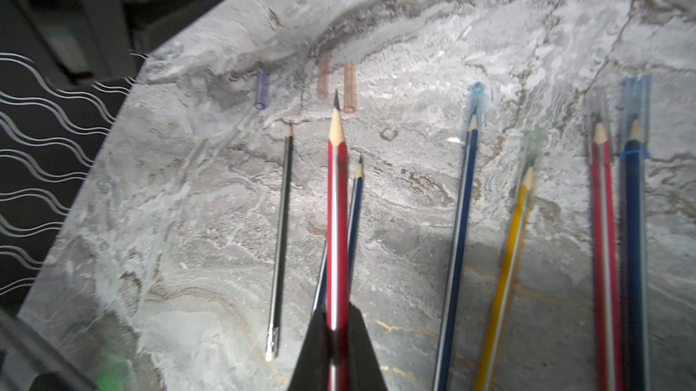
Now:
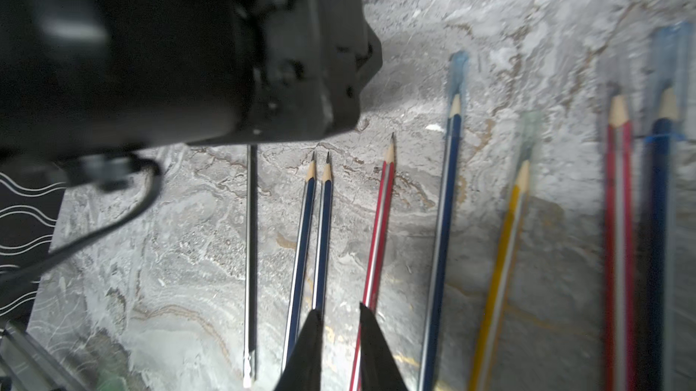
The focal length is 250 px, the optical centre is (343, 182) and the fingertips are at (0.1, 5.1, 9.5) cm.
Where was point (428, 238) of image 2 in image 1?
[448, 227]
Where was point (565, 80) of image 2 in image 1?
[559, 110]
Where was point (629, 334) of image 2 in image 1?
[614, 306]
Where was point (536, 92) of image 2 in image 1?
[537, 118]
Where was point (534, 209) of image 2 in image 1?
[536, 206]
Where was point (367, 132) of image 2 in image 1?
[396, 140]
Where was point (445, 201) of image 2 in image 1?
[464, 198]
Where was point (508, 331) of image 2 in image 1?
[516, 305]
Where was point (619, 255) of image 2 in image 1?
[605, 243]
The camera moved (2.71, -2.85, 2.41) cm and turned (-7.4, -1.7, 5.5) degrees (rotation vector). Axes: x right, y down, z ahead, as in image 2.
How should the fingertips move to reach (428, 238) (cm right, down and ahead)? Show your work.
Match in image 1: (448, 227)
Lens distortion: small
Corrected for the turn = (448, 227) rotated by (7.4, 1.7, -5.5) degrees = (458, 184)
Shift in y = 184 - 238 = -54 px
Pixels from centre = 184 - 182 = 2 px
Depth = (focal length * move down - pixels from centre * move ahead) / shift = (250 * (-2.85) - 2 * 2.41) / (-54) = (-712.5 - 4.82) / (-54) = -717.32 / (-54) = 13.3 cm
Right of the camera ~ 4.5 cm
Down from the camera ~ 2.8 cm
Offset = (right, down, depth) - fingertips = (4.5, 2.8, 13.3) - (0.1, 5.1, 9.5) = (4.4, -2.3, 3.8) cm
Would the fingertips close on that exact spot? no
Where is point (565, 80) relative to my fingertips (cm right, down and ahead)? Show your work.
Match in image 1: (559, 110)
Lens distortion: small
Corrected for the turn = (559, 110) rotated by (7.4, 1.7, -5.5) degrees = (574, 48)
Shift in y = 48 - 80 = -32 px
Pixels from centre = 48 - 182 = -134 px
Depth = (focal length * move down - pixels from centre * move ahead) / shift = (250 * (-2.85) - (-134) * 2.41) / (-32) = (-712.5 - (-322.94)) / (-32) = -389.56 / (-32) = 12.2 cm
Right of the camera ~ 10.9 cm
Down from the camera ~ -4.7 cm
Offset = (right, down, depth) - fingertips = (10.9, -4.7, 12.2) - (0.1, 5.1, 9.5) = (10.8, -9.8, 2.7) cm
Would the fingertips close on that exact spot? no
